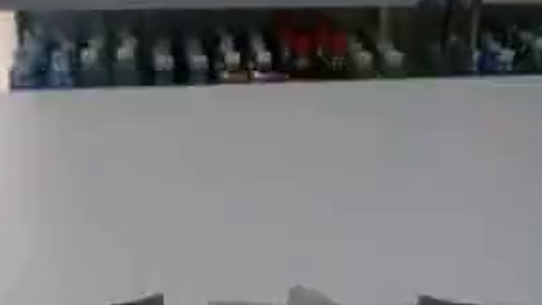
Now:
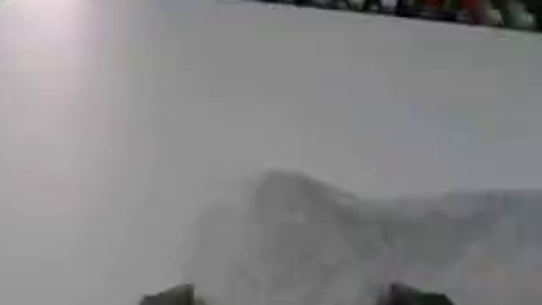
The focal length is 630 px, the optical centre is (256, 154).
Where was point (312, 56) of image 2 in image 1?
[113, 137]
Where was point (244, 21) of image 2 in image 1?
[54, 111]
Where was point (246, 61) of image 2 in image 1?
[44, 153]
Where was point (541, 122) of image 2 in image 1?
[323, 171]
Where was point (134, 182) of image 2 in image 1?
out of view
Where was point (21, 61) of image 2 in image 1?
out of view
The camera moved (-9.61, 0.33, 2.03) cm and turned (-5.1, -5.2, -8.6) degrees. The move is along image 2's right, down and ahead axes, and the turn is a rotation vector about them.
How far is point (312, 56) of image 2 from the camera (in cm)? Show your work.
Match in image 1: (113, 137)
Lens distortion: small
Corrected for the turn = (113, 137) rotated by (5.1, 5.2, 8.6) degrees = (179, 65)
Disparity in x = 179 − 312 = -133 px
Pixels from centre = 179 − 256 = -77 px
Depth = (focal length × move right − pixels from centre × move ahead) ÷ disparity = (630 × (-9.61) − (-77) × 2.03) ÷ (-133) = (-6054.3 − (-156.31)) ÷ (-133) = -5897.99 ÷ (-133) = 44.3 cm
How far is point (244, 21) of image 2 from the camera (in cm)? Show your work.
Match in image 1: (54, 111)
Lens distortion: small
Corrected for the turn = (54, 111) rotated by (5.1, 5.2, 8.6) degrees = (126, 31)
Disparity in x = 126 − 244 = -118 px
Pixels from centre = 126 − 256 = -130 px
Depth = (focal length × move right − pixels from centre × move ahead) ÷ disparity = (630 × (-9.61) − (-130) × 2.03) ÷ (-118) = (-6054.3 − (-263.9)) ÷ (-118) = -5790.4 ÷ (-118) = 49.1 cm
